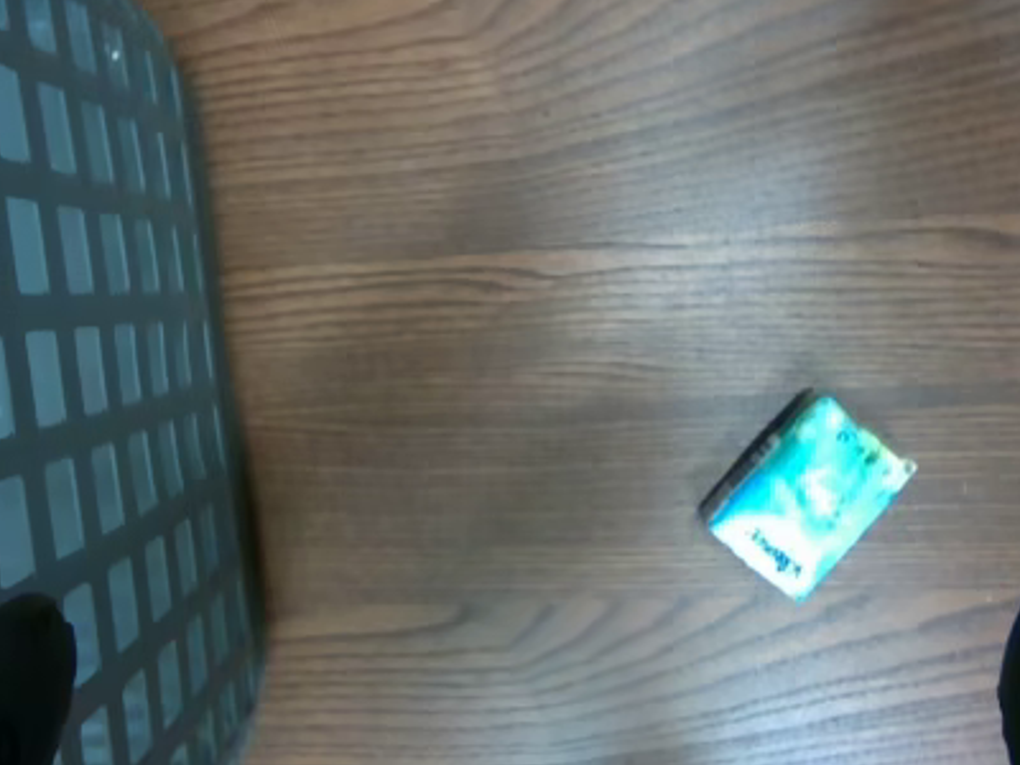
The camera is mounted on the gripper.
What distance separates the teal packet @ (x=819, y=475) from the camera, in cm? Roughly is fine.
33 centimeters
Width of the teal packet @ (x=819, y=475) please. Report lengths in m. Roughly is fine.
0.07 meters
